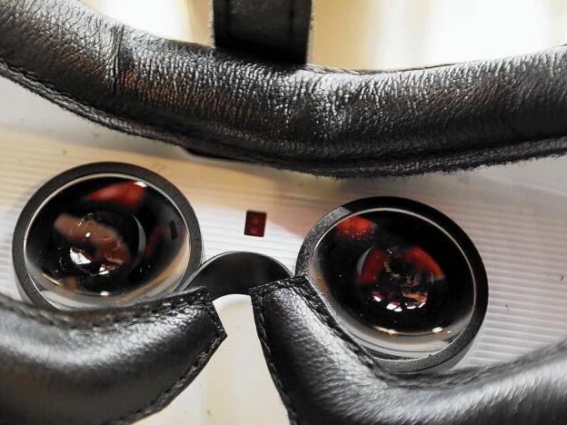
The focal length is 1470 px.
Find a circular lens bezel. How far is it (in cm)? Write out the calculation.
Position in the image: (439, 225)
Endpoints: (330, 212), (472, 340)
Size in the image = √((472 - 330)² + (340 - 212)²) = 191 px
Actual size ≈ 4.1 cm
Distance from the camera = focal length × actual size / size in the image = 1470 × 4.1 / 191 = 31.6 cm
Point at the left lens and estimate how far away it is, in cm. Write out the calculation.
Position in the image: (105, 238)
Endpoints: (15, 251), (194, 222)
Size in the image = √((194 - 15)² + (251 - 222)²) = 181 px
Actual size ≈ 3.9 cm
Distance from the camera = focal length × actual size / size in the image = 1470 × 3.9 / 181 = 31.7 cm
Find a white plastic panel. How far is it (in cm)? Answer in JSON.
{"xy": [494, 207], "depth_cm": 32.3}
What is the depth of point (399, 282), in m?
0.312
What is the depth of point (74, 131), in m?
0.328
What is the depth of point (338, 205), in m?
0.321
